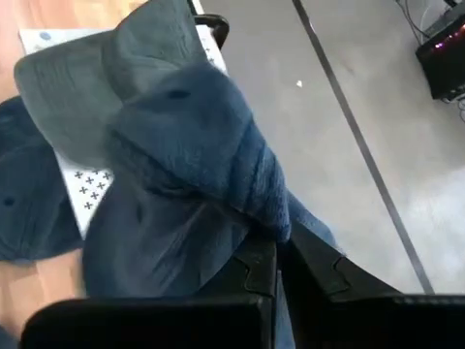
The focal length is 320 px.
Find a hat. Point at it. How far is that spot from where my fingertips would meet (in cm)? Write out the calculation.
Where the fingertips would meet: pixel (281, 228), depth ≈ 10.9 cm
Hat: pixel (86, 74), depth ≈ 29.1 cm
Ahead = object depth - fingertip depth = 29.1 - 10.9 = 18.2 cm
Right of the fingertips ≈ -16.4 cm
Down from the fingertips ≈ -11.2 cm
Straight-line distance = √(ahead² + right² + down²) = √(18.2² + (-16.4)² + (-11.2)²) = 26.9 cm
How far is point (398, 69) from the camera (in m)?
2.354
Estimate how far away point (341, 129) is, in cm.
189.0
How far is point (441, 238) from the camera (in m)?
1.962
